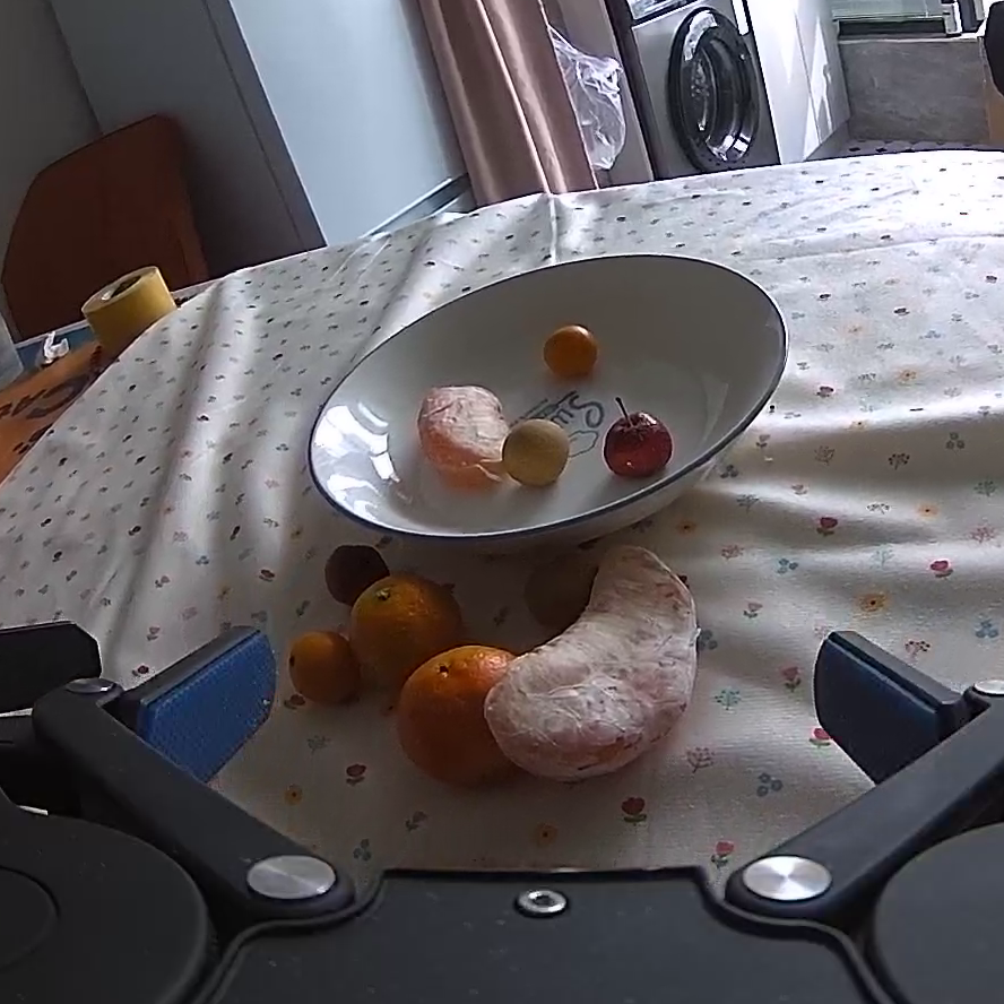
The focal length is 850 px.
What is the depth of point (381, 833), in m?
0.227
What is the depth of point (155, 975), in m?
0.043
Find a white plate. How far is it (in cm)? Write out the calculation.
Pixel: (689, 337)
Opposite edges: (318, 486), (784, 330)
Apparent size = √((784 - 318)² + (486 - 330)²) = 491 px
Actual size ≈ 19.6 cm
Depth = focal length · actual size / apparent size = 850 · 19.6 / 491 = 33.9 cm
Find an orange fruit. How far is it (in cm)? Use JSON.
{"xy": [444, 735], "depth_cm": 22.5}
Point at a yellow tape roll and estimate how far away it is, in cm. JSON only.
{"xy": [136, 301], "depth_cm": 66.0}
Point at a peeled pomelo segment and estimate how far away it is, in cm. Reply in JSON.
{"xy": [576, 710], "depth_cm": 21.5}
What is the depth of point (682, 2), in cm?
175.0
